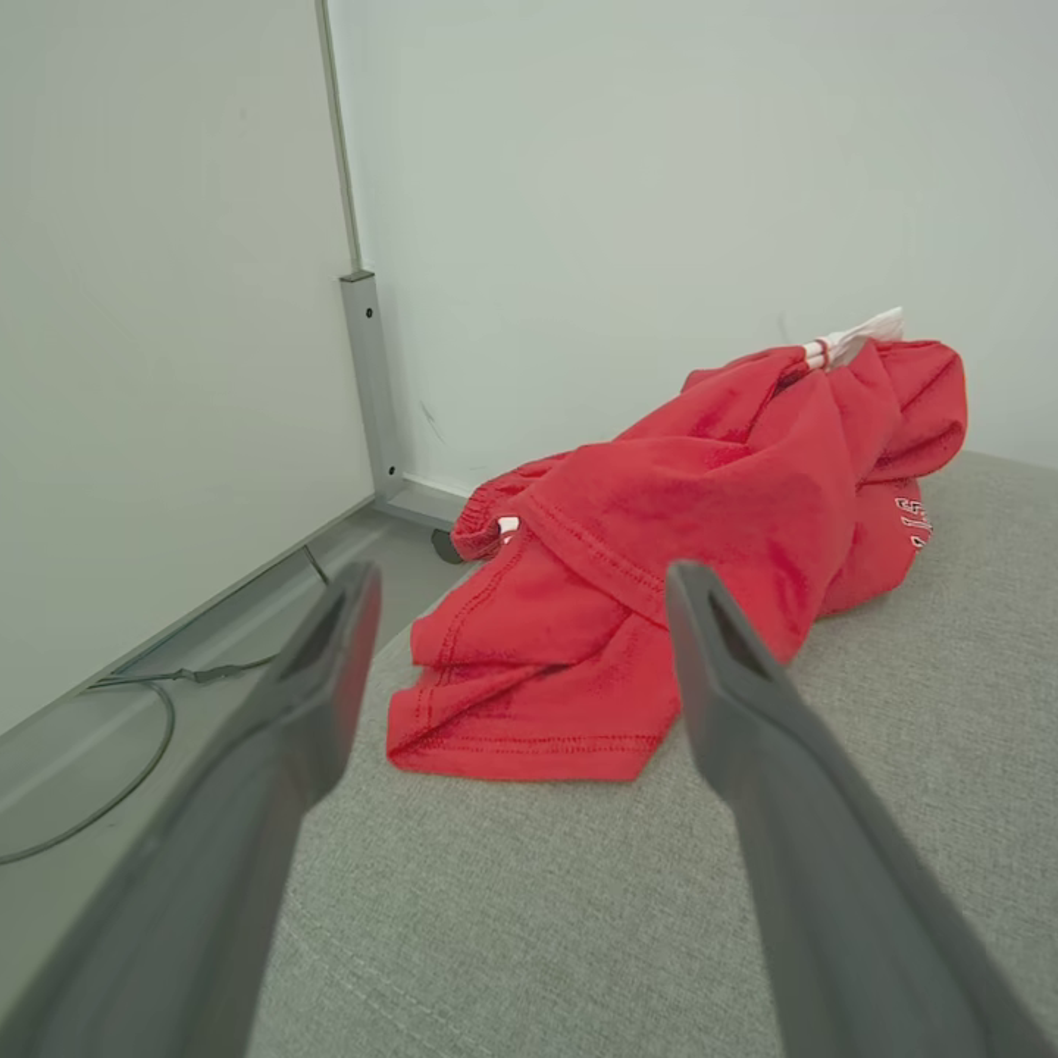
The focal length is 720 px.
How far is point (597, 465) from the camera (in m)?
0.308
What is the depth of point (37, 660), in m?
0.651
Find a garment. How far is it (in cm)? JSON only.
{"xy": [754, 482], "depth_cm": 29.0}
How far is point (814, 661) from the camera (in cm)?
30.4
